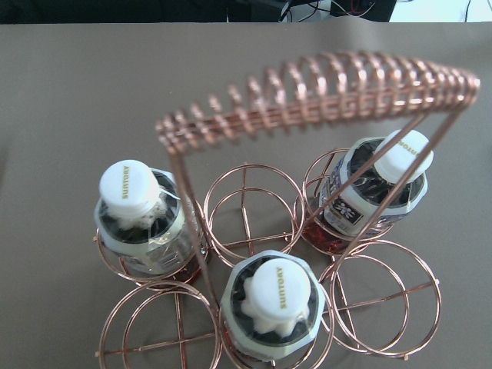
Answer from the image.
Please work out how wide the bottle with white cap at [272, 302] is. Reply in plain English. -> The real width of the bottle with white cap at [272, 302] is roughly 6.2 centimeters.
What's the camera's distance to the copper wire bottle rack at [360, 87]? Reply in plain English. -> The camera sees the copper wire bottle rack at [360, 87] at a depth of 9.5 centimeters.
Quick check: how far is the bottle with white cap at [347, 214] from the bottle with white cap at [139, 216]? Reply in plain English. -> The bottle with white cap at [347, 214] and the bottle with white cap at [139, 216] sit about 15.0 centimeters from each other.
